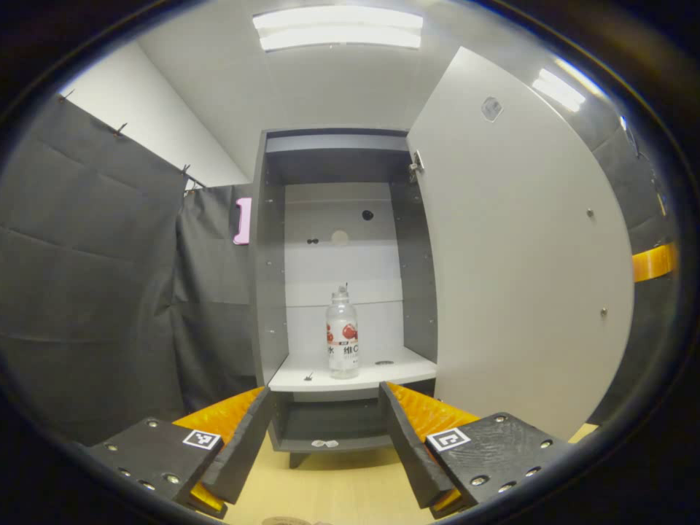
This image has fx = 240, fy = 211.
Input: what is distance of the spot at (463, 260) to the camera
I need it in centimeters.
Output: 39.1 cm
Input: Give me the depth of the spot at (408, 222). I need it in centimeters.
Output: 68.3 cm
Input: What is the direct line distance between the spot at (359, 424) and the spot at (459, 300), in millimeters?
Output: 475 mm
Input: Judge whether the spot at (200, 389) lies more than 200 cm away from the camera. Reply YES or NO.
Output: NO
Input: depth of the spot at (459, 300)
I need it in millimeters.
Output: 404 mm
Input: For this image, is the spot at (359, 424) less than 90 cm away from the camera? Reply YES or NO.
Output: YES
